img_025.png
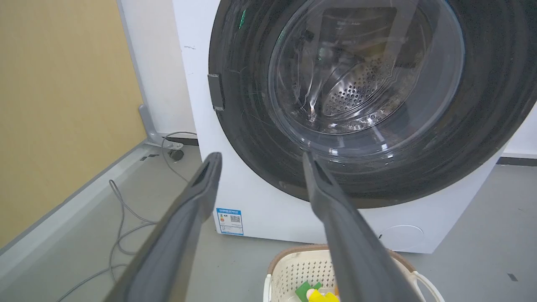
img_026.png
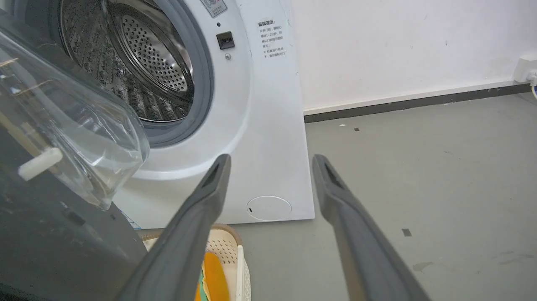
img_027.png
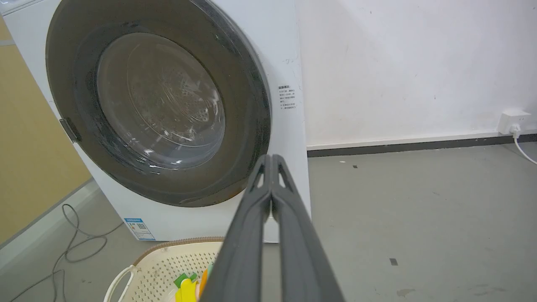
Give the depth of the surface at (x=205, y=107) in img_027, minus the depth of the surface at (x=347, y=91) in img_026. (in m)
-0.367 m

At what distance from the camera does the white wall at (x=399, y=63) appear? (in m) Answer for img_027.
approximately 0.792 m

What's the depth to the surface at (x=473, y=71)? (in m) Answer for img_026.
approximately 0.757 m

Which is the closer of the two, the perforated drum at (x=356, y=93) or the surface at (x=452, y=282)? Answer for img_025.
the perforated drum at (x=356, y=93)

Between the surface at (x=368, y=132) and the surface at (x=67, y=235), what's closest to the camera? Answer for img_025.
the surface at (x=368, y=132)

